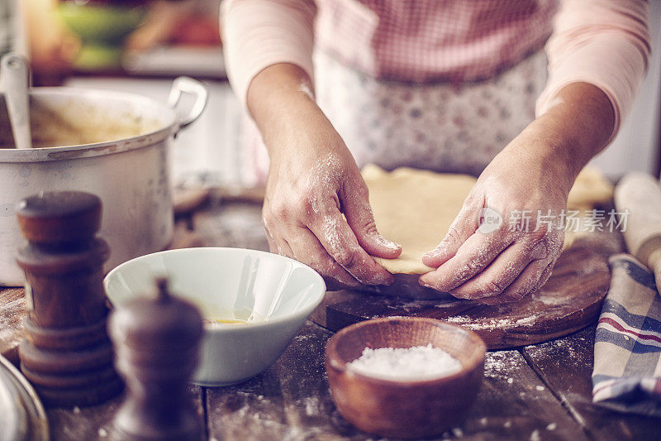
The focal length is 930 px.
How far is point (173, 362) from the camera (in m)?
0.577
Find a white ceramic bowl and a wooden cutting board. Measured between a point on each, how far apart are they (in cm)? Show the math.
White ceramic bowl: pixel (227, 297), depth ≈ 77.0 cm
Wooden cutting board: pixel (496, 321), depth ≈ 79.6 cm
Gap in the image plane ≈ 22.9 cm
Depth gap = 79.6 − 77.0 = 2.6 cm
Total distance = √(gap in the image plane² + depth gap²) = √(22.9² + 2.6²) = 23.0 cm
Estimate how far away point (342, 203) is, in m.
0.809
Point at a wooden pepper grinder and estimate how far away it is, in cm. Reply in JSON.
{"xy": [66, 300], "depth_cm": 66.5}
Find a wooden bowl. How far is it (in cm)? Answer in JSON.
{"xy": [405, 396], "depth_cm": 62.5}
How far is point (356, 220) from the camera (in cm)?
80.6
